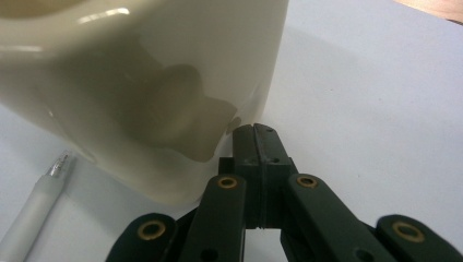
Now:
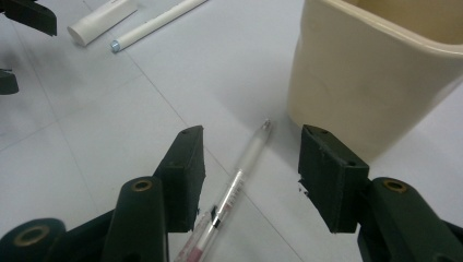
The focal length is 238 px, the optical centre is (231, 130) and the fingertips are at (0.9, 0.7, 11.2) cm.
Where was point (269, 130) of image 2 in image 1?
[63, 174]
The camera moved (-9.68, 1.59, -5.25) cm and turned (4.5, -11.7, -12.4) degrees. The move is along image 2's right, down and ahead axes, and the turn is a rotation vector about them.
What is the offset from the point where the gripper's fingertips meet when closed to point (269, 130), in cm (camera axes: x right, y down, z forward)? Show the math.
Match in image 1: (63, 174)
Lens distortion: small
With the camera's turn undone = (63, 174) rotated by (-4.5, 11.7, 12.4) degrees = (119, 159)
Parallax in x = 119 − 269 = -150 px
Pixels from centre = 119 − 231 = -112 px
Depth = (focal length × move right − pixels from centre × move ahead) ÷ parallax = (238 × (-9.68) − (-112) × (-5.25)) ÷ (-150) = (-2303.84 − 588) ÷ (-150) = -2891.84 ÷ (-150) = 19.3 cm
Right of the camera = (x − centre x) × depth ÷ focal length = (269 − 231) × 19.3 ÷ 238 = 3.1 cm
Down from the camera = (y − centre y) × depth ÷ focal length = (130 − 130) × 19.3 ÷ 238 = 0.0 cm
From the fingertips = (right, down, depth) − fingertips = (3.1, 0.0, 19.3) − (0.9, 0.7, 11.2) = (2.2, -0.7, 8.1) cm
Is that point where the fingertips would close? no
